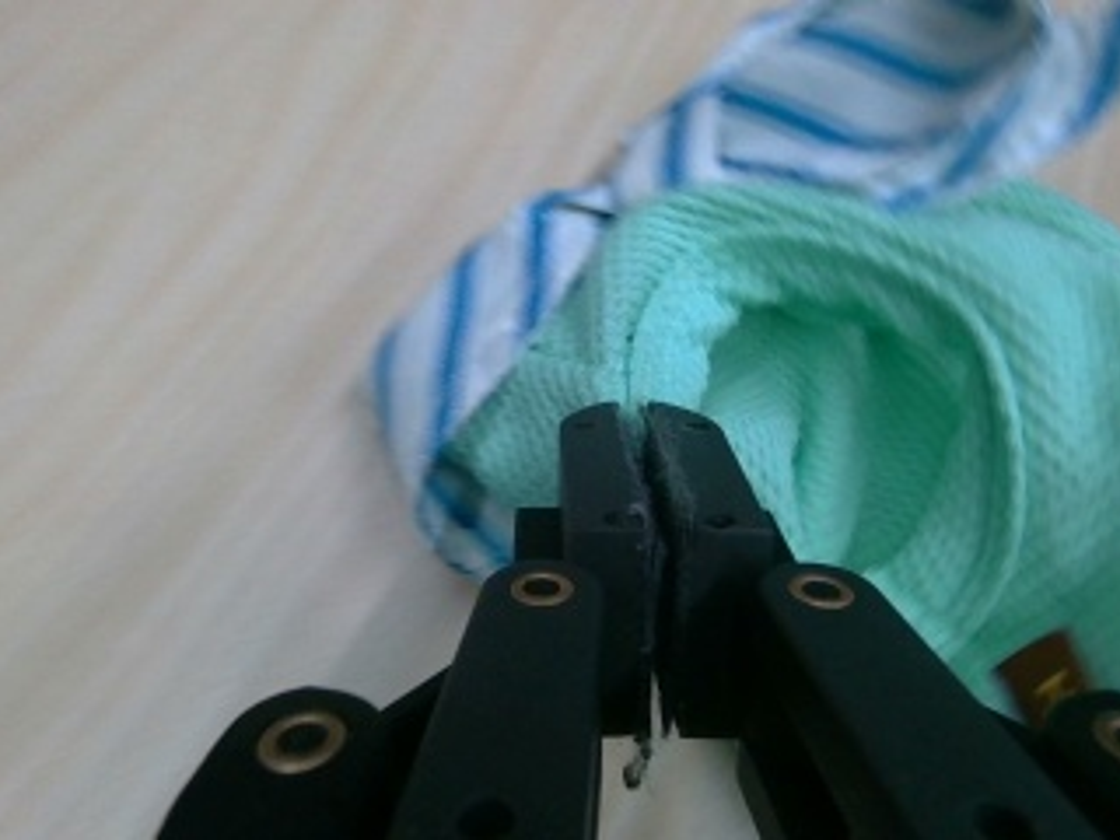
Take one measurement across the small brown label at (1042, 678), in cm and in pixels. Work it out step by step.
Actual size ≈ 1.0 cm
Opposite edges: (1012, 699), (1076, 656)
Apparent size = √((1076 - 1012)² + (699 - 656)²) = 77 px
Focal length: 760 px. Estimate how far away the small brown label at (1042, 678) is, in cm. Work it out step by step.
Distance = focal length × actual size / apparent size = 760 × 1.0 / 77 = 9.9 cm
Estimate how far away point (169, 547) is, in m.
0.134
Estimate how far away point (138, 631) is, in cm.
12.7
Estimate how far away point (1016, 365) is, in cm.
10.9
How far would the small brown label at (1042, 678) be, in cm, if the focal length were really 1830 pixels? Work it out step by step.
Distance = focal length × actual size / apparent size = 1830 × 1.0 / 77 = 23.8 cm
